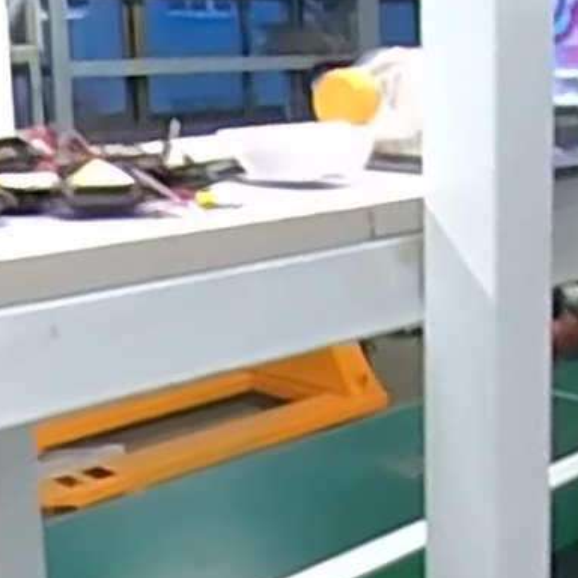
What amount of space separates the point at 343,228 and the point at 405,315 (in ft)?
0.187

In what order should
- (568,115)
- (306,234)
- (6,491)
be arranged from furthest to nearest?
1. (6,491)
2. (568,115)
3. (306,234)

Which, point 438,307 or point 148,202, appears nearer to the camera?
point 148,202

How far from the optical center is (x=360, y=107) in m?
0.739

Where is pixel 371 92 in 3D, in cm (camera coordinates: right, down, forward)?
(5.1, -12.3, 73.3)

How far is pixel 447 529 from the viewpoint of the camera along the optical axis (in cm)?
51.1

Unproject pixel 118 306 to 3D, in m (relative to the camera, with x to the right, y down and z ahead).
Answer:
(-0.057, 0.006, 0.396)

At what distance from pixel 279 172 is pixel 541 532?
198 millimetres

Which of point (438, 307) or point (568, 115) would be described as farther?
point (568, 115)

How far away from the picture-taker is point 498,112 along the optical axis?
1.516ft

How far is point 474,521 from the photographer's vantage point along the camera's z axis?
19.66 inches

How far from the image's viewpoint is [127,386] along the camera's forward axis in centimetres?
40.7

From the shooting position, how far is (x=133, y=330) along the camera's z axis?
40.5 centimetres

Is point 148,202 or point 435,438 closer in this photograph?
point 148,202

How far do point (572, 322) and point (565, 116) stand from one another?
3.257ft

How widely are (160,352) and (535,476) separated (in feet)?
0.591

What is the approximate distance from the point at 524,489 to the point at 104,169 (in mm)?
220

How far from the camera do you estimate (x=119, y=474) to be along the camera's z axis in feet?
9.208

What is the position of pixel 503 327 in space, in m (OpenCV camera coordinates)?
(0.088, 0.016, 0.480)

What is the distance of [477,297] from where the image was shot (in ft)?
1.583

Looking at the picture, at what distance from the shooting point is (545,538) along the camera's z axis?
51.7cm

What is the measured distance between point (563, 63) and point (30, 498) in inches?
18.38

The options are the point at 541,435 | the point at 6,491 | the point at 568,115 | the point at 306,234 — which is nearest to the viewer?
the point at 306,234
